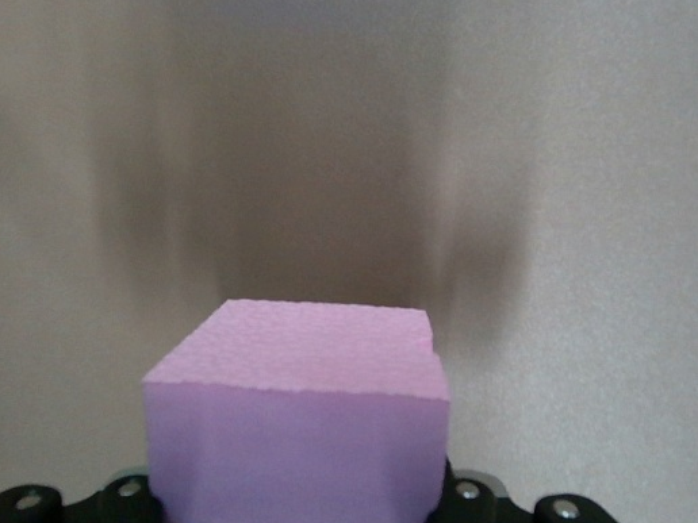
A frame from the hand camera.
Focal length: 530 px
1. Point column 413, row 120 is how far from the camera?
162 mm
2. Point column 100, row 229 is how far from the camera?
192 mm
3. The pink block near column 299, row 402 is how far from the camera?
98 mm
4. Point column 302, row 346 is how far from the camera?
122 mm
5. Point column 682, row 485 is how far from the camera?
168 mm
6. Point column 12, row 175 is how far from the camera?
194 mm
